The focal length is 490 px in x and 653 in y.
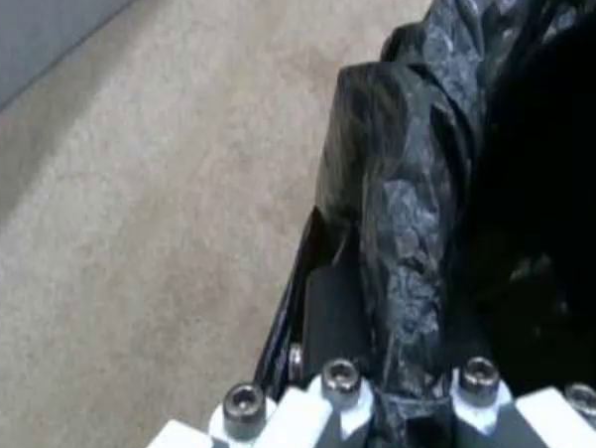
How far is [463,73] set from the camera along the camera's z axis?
0.410ft

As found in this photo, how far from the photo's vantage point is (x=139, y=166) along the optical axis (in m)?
0.54

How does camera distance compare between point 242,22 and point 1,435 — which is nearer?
point 1,435

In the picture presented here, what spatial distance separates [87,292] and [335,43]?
0.37 m

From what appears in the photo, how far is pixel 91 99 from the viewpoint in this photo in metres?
0.58

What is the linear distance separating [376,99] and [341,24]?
0.56 meters

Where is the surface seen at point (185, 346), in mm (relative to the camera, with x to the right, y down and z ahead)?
(-103, 86, 454)

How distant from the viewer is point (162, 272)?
48.6cm

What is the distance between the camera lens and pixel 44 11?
0.55 meters

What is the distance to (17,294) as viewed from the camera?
1.546ft

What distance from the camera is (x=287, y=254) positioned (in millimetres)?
499

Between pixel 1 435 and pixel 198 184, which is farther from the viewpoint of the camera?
pixel 198 184

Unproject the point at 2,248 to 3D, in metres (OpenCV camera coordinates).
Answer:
(-0.288, 0.019, 0.492)

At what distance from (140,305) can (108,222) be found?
0.08 metres

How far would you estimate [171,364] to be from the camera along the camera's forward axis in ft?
1.46

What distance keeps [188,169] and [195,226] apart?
0.192ft

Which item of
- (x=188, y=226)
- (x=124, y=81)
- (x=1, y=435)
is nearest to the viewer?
(x=1, y=435)

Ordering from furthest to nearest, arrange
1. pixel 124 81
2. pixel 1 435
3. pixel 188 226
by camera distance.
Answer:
pixel 124 81 > pixel 188 226 > pixel 1 435

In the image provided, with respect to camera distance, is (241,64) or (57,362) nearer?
(57,362)

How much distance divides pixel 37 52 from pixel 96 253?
0.20 m

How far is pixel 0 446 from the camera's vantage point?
1.349 feet

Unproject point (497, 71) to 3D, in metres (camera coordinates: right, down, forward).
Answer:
(0.054, -0.031, 0.128)

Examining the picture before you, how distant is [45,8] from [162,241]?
239 millimetres
